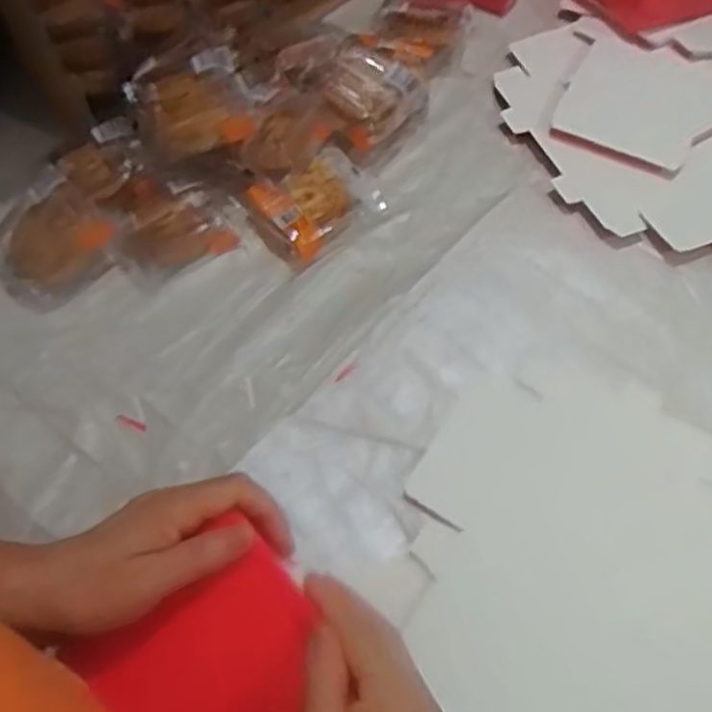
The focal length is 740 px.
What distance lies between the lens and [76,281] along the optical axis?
2.119 ft

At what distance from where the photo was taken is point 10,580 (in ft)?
1.238

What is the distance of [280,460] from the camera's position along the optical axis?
0.569 metres

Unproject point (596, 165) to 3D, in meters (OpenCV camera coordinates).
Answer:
(0.224, -0.177, 0.693)

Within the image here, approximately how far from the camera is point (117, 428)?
578 millimetres

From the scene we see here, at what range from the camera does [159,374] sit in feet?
1.954

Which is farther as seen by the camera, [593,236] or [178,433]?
[593,236]

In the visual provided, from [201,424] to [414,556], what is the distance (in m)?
0.192

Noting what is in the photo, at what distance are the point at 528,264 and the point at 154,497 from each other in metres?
0.389

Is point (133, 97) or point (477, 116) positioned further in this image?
point (477, 116)

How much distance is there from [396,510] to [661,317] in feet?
0.917

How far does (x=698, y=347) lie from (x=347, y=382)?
288 millimetres

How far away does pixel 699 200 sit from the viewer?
672mm

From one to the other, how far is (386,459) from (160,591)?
0.226m

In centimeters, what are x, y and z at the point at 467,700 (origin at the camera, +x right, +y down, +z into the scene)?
(7.2, 22.2, 47.8)

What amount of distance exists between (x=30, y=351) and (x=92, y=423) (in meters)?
0.088

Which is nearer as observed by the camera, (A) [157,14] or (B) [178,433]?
(B) [178,433]

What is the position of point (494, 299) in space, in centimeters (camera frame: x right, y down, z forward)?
(11.8, -4.8, 63.4)

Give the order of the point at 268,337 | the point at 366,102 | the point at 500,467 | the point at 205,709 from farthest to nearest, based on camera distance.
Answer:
the point at 366,102, the point at 268,337, the point at 500,467, the point at 205,709

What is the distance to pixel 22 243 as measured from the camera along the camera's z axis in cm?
63.7

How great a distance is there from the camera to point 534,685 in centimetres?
48.2

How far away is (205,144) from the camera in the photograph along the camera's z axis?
0.651 metres

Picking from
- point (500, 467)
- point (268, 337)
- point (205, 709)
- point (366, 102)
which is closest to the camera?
point (205, 709)
